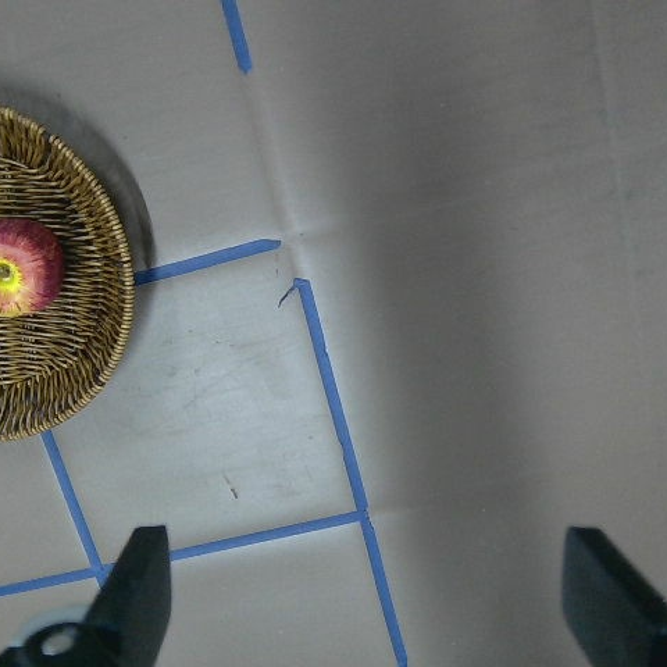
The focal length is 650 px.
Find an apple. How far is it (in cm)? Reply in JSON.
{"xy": [10, 263], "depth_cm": 43.3}
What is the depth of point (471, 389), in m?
0.512
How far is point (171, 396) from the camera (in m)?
0.525
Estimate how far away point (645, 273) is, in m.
0.483
